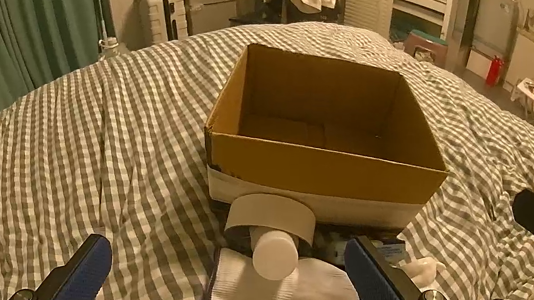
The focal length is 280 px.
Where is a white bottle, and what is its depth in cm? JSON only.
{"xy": [274, 254], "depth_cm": 18.6}
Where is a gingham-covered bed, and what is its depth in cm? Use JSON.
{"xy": [54, 137], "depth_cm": 41.9}
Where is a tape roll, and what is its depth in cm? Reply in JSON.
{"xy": [271, 217], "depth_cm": 22.5}
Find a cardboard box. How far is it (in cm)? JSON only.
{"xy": [330, 164], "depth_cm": 20.8}
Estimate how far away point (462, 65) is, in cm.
231.2
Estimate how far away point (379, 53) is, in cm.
68.2
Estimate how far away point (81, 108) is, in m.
0.471
